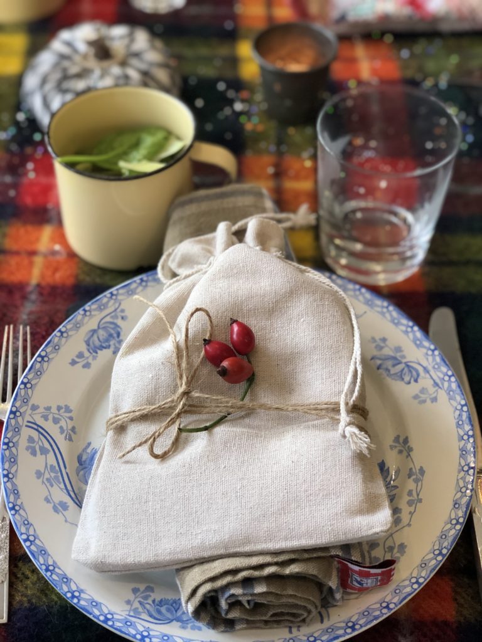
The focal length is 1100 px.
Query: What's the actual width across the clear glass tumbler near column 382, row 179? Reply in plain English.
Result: The physical width of the clear glass tumbler near column 382, row 179 comes out to 3.4 inches.
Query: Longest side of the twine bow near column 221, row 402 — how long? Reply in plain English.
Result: In the real world, the longest dimension of the twine bow near column 221, row 402 is about 5.1 inches.
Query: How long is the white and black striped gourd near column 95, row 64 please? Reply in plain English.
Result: End to end, the white and black striped gourd near column 95, row 64 spans about 4.1 inches.
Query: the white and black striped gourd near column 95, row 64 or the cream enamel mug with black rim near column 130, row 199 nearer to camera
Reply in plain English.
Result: The white and black striped gourd near column 95, row 64 and the cream enamel mug with black rim near column 130, row 199 differ in depth, and the closer of them is the cream enamel mug with black rim.
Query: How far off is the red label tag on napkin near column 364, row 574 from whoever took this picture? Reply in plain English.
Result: From the viewpoint of this photo, the red label tag on napkin near column 364, row 574 is 20.3 inches away.
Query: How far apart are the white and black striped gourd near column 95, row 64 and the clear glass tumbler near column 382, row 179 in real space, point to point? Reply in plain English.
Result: Taking depth into account, the white and black striped gourd near column 95, row 64 and the clear glass tumbler near column 382, row 179 are 8.5 inches apart.
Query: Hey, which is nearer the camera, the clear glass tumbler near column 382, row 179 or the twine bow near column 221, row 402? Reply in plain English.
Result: Out of the clear glass tumbler near column 382, row 179 and the twine bow near column 221, row 402, closest to the camera is the twine bow.
